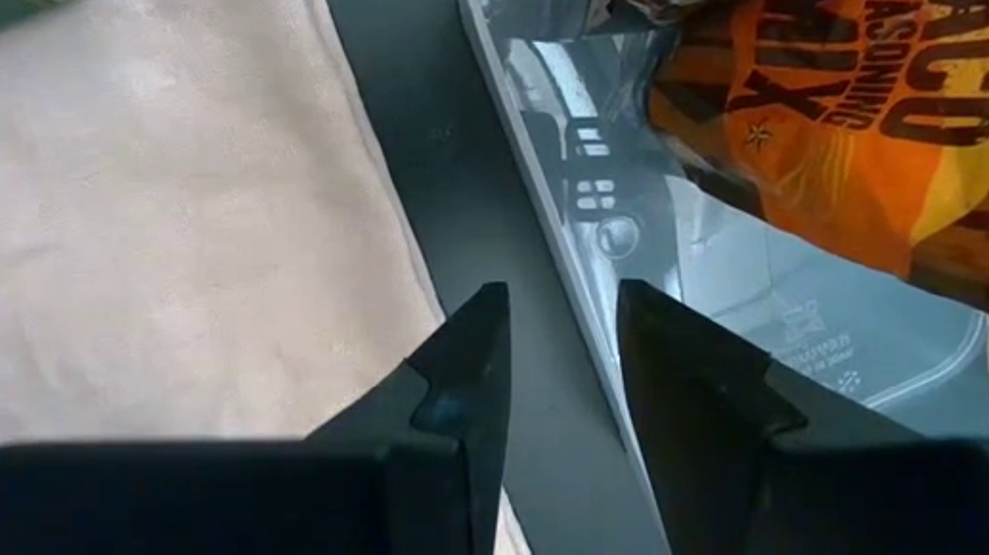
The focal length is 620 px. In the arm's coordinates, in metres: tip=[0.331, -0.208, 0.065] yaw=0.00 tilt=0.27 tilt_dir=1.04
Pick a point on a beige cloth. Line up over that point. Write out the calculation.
Beige cloth: at (146, 226)
Going straight down, the gripper lands at: (504, 248)
Error right in the picture ≈ -0.091 m
Error up in the picture ≈ 0.009 m
Picture right, in the arm's axes = (cos(yaw), sin(yaw)) = (cos(0.00), sin(0.00)) = (1.000, 0.000)
Picture up, in the arm's axes = (-sin(yaw), cos(yaw)) = (0.000, 1.000)
Move = error right × picture right + error up × picture up = -0.091 × (1.000, 0.000) + 0.009 × (0.000, 1.000) = (-0.091, 0.009) m
New position = tip + move = (0.331, -0.208) + (-0.091, 0.009) = (0.240, -0.199) m
Distance to move = √((-0.091)² + 0.009²) = 0.091 m
Already lined up (within 0.02 m)? 0.091 ≥ 0.02, so no
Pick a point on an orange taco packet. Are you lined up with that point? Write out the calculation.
Orange taco packet: at (877, 104)
Going straight down, the gripper lands at: (504, 248)
Error right in the picture ≈ 0.051 m
Error up in the picture ≈ 0.037 m
Picture right, in the arm's axes = (cos(yaw), sin(yaw)) = (cos(0.00), sin(0.00)) = (1.000, 0.000)
Picture up, in the arm's axes = (-sin(yaw), cos(yaw)) = (0.000, 1.000)
Move = error right × picture right + error up × picture up = 0.051 × (1.000, 0.000) + 0.037 × (0.000, 1.000) = (0.051, 0.037) m
New position = tip + move = (0.331, -0.208) + (0.051, 0.037) = (0.382, -0.171) m
Distance to move = √(0.051² + 0.037²) = 0.063 m
Lined up (within 0.02 m)? 0.063 ≥ 0.02, so no
